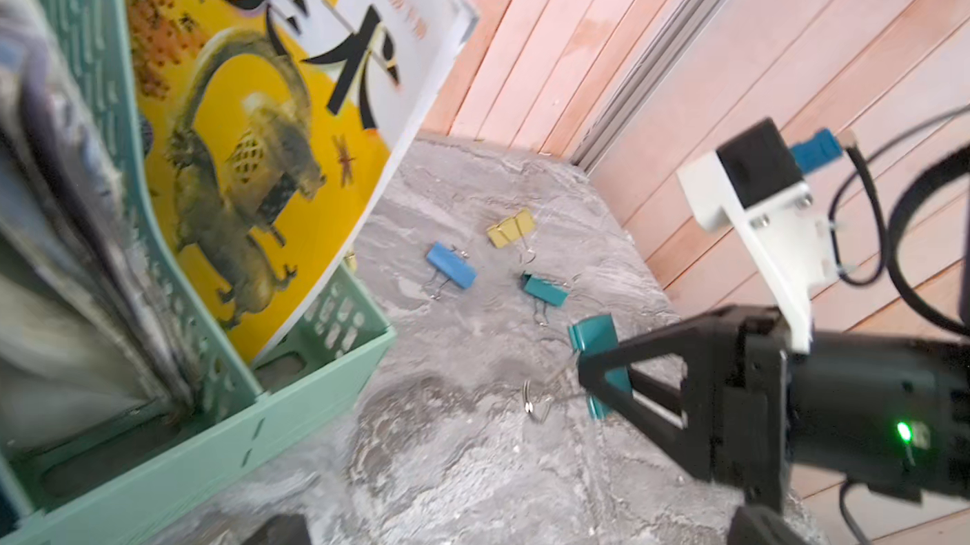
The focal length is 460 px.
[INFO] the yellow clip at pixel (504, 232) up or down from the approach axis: down
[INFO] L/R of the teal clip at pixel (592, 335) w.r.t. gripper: right
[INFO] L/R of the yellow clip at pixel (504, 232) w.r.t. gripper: left
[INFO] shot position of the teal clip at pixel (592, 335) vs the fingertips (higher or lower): higher
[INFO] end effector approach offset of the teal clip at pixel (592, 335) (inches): 6
